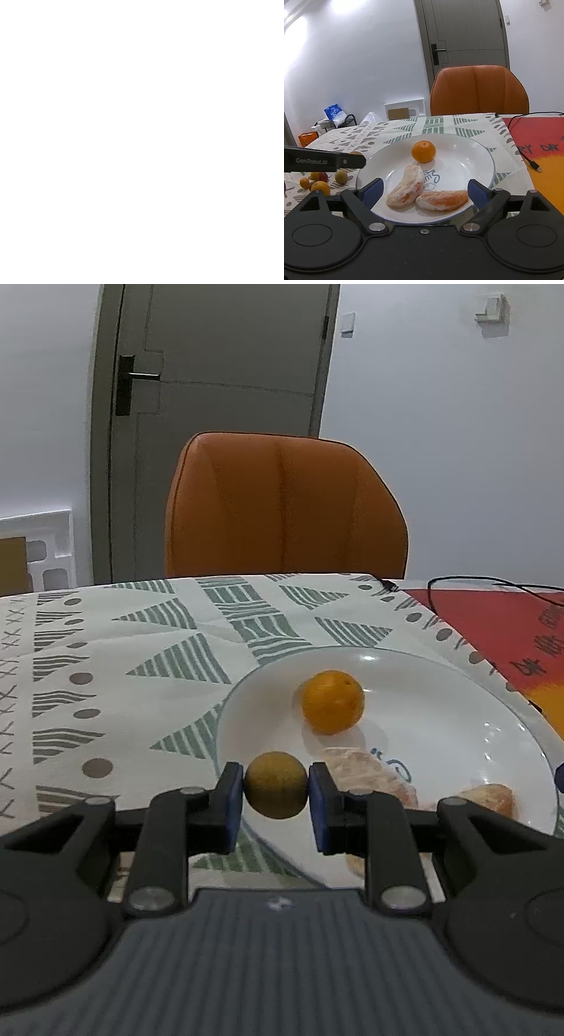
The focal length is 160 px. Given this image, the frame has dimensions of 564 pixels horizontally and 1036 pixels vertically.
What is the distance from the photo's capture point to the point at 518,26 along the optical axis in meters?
0.928

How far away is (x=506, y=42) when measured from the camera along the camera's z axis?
4.187 ft

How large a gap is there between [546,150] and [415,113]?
1581 mm

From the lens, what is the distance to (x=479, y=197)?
0.103 metres

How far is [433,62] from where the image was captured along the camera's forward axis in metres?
1.523

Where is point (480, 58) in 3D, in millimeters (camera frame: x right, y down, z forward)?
(573, -830, 1417)

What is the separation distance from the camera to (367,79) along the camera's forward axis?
5.584 ft

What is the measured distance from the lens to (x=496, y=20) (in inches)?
46.70

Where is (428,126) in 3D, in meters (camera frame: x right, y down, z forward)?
(0.012, -0.037, 0.445)

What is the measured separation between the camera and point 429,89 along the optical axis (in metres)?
1.662

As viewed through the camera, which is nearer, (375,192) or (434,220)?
(375,192)

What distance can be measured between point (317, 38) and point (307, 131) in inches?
59.80

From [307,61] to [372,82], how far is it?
1.169 meters

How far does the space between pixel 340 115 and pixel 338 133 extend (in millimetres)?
1484

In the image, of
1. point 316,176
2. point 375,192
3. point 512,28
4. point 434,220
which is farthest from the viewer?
point 512,28

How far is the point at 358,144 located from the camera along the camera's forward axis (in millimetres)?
423

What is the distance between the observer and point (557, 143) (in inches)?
11.11

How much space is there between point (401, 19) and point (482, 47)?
2.971 ft

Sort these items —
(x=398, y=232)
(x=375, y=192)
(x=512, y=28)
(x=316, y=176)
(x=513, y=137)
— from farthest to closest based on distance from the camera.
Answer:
(x=512, y=28) > (x=513, y=137) > (x=316, y=176) > (x=375, y=192) > (x=398, y=232)

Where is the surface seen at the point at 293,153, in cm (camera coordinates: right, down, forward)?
(-10.4, 1.0, 9.7)

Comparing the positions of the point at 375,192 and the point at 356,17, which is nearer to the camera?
the point at 375,192

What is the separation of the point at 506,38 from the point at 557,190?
1687 mm

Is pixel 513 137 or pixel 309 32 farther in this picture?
pixel 309 32
